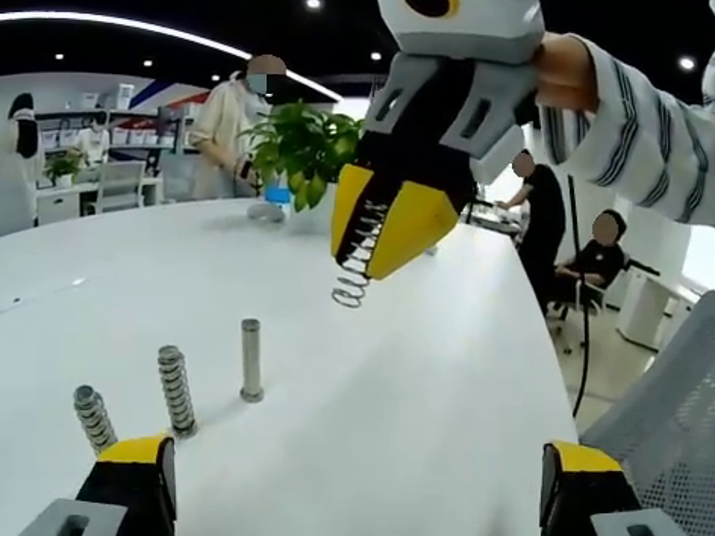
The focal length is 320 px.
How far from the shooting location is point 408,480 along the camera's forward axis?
5.90 inches

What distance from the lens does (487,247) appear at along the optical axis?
105.6 centimetres

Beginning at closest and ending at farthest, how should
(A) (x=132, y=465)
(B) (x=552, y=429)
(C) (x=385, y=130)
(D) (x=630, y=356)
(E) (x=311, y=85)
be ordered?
(A) (x=132, y=465) → (C) (x=385, y=130) → (B) (x=552, y=429) → (D) (x=630, y=356) → (E) (x=311, y=85)

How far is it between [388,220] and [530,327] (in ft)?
1.207

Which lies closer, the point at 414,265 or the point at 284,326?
the point at 284,326

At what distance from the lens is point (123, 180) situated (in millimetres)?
2325

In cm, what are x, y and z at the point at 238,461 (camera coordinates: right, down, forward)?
(-6.8, 10.5, 14.6)

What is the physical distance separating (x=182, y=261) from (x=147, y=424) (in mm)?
357

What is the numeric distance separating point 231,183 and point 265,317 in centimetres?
127.6

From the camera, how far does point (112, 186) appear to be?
224.9cm

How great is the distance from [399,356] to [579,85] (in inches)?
10.46

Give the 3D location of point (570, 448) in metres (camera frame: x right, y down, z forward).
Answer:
(0.075, 0.062, 0.080)

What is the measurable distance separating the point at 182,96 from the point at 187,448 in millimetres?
6482

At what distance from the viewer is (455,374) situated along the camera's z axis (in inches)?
10.50

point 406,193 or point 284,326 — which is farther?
point 284,326

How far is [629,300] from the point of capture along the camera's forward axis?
8.623ft

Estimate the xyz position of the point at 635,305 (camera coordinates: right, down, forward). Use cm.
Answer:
(299.7, 31.3, 247.8)

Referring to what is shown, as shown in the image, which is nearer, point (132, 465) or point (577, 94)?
point (132, 465)

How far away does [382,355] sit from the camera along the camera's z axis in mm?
284

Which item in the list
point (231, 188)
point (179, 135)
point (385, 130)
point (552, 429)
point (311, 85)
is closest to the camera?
point (385, 130)

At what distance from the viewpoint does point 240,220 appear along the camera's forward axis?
842 mm

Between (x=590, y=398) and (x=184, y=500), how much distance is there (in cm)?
227.8

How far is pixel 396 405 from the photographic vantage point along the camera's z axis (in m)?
0.218
